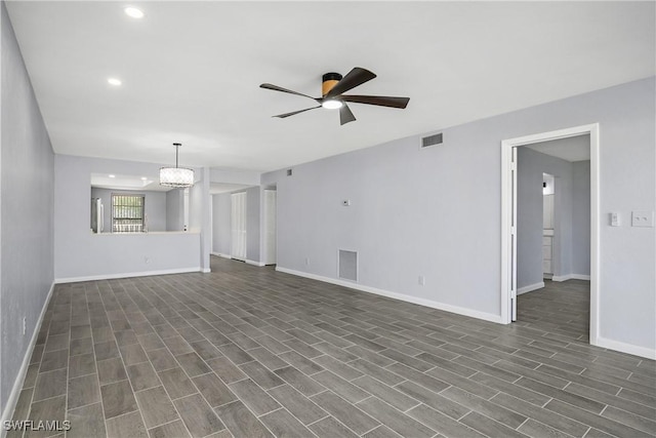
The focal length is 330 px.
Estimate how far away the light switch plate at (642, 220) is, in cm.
302.1
